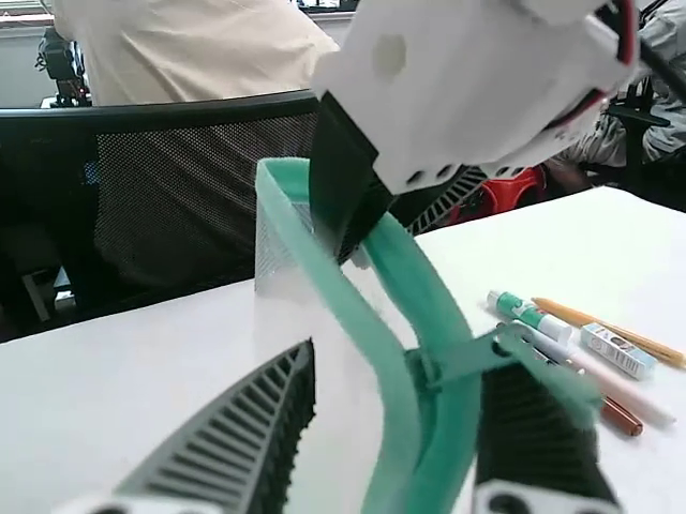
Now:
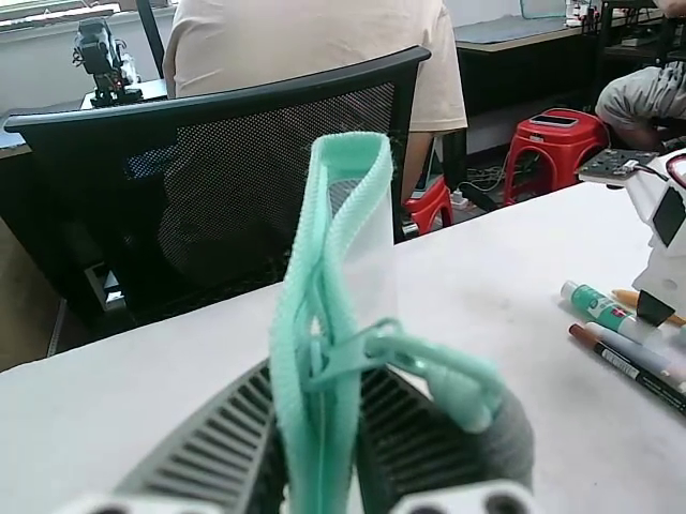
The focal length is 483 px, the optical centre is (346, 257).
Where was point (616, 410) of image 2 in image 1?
hidden
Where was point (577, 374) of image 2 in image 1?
hidden
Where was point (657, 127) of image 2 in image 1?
[587, 172]
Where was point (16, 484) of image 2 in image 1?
out of view
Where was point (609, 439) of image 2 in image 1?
hidden
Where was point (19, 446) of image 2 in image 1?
out of view
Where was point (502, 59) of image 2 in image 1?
hidden
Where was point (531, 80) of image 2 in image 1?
hidden
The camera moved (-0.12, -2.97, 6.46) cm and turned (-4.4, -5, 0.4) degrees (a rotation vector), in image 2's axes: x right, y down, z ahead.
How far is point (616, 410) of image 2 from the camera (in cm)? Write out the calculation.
Match in image 1: hidden, so can't triangulate
Depth by eye ≈ 36.4 cm
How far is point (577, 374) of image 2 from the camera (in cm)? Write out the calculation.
Match in image 1: hidden, so can't triangulate
Depth by eye ≈ 39.8 cm
